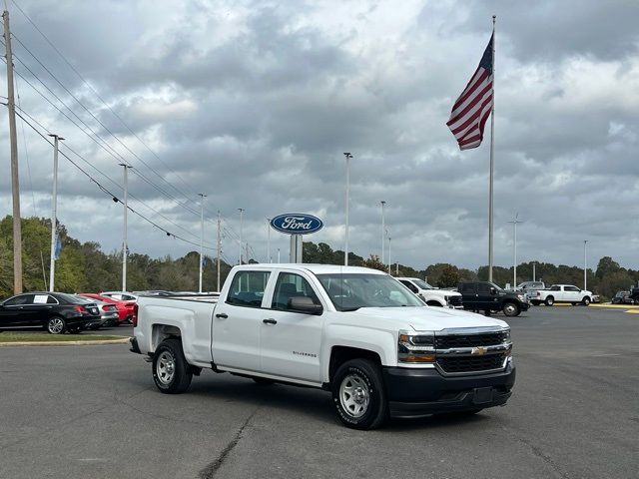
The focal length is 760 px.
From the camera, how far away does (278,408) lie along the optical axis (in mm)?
10227

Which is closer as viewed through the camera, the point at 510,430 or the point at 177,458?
the point at 177,458

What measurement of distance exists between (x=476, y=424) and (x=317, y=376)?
200cm

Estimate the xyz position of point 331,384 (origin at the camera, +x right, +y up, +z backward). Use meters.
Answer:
(0.15, -1.72, -8.98)

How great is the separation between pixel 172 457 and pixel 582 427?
4859 mm

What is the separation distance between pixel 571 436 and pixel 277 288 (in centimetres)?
405

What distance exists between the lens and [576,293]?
6250 centimetres

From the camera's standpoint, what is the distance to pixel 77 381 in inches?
505

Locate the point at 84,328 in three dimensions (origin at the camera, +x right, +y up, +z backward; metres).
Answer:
(-8.49, -3.23, -27.39)

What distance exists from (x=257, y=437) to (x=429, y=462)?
2.06 meters

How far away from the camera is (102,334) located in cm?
2611

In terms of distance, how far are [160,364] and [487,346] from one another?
5325mm

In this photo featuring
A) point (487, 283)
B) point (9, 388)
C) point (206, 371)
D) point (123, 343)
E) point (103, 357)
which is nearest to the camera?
point (9, 388)

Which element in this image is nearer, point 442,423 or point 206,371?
point 442,423

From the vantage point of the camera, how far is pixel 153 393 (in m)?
11.5

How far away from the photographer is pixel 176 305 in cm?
1149

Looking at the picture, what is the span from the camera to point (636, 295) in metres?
66.9

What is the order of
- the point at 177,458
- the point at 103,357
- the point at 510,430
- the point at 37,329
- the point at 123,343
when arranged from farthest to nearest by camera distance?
1. the point at 37,329
2. the point at 123,343
3. the point at 103,357
4. the point at 510,430
5. the point at 177,458

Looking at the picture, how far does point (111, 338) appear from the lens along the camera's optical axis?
898 inches

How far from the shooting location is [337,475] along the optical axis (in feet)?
21.9

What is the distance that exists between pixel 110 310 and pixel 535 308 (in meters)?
32.9

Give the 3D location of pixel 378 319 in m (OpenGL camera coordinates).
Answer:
(0.68, -0.92, -8.64)

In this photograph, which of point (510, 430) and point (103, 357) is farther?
point (103, 357)
